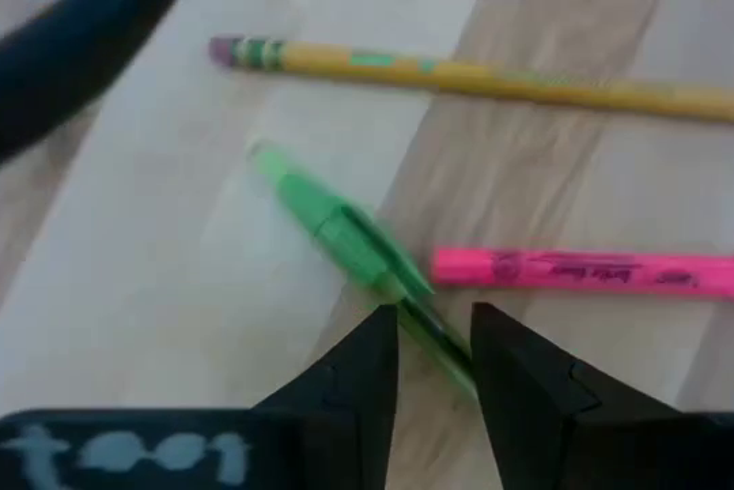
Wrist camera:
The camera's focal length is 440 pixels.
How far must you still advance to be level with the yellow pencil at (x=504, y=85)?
3.0 cm
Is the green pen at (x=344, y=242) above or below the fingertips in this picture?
Above
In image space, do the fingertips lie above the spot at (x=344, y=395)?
Yes
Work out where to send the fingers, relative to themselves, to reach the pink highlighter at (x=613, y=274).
Right 4.3 cm, up 1.2 cm, forward 0.4 cm
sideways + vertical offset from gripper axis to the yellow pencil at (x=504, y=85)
Right 1.8 cm, up 5.7 cm
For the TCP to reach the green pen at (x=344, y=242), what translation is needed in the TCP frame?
Left 2.4 cm, up 1.8 cm, forward 1.1 cm
